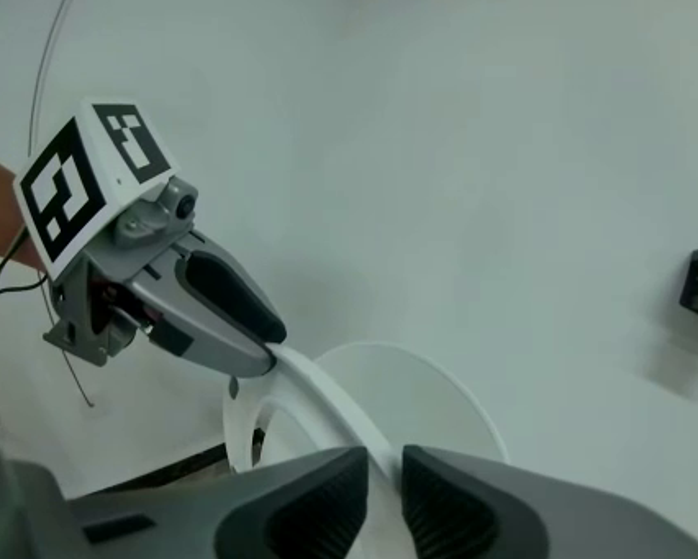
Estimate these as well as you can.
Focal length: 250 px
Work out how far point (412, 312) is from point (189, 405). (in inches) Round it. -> 32in
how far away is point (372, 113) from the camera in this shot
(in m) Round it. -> 0.63m
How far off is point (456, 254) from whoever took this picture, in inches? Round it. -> 19in
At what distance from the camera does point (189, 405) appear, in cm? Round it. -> 73cm
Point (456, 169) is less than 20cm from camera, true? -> no
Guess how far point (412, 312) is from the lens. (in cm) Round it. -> 53cm
